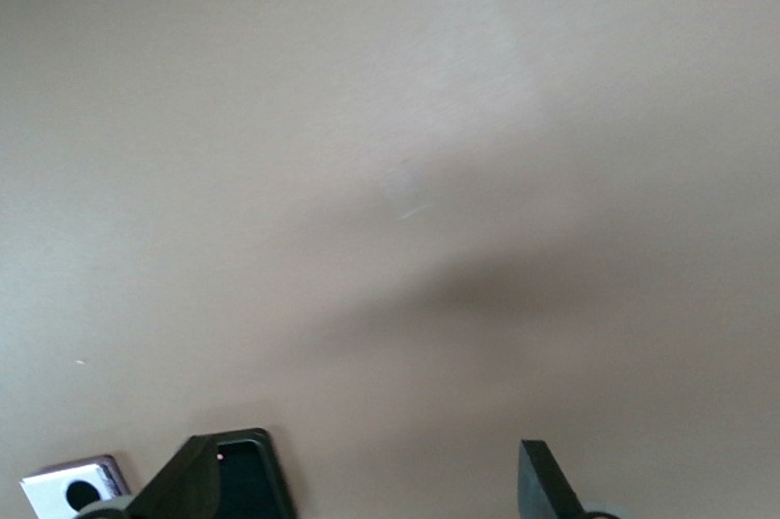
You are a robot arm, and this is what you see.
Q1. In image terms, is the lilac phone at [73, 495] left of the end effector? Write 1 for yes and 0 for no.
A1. 1

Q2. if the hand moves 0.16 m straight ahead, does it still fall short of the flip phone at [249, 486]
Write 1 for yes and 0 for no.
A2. 1

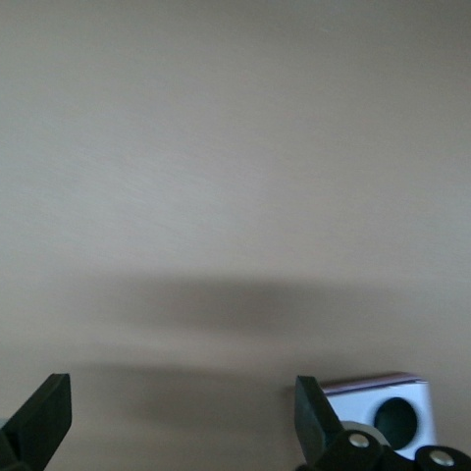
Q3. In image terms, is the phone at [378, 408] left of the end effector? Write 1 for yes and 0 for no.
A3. 0

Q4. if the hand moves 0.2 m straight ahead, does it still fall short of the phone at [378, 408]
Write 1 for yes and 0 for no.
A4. 0

